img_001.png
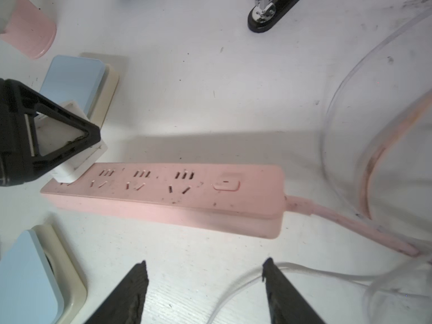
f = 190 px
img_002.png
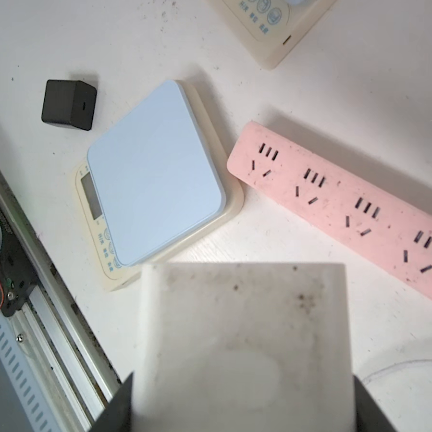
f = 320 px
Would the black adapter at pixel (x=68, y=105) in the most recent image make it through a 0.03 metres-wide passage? no
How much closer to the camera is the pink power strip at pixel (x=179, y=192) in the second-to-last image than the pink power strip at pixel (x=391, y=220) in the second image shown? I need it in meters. 0.073 metres
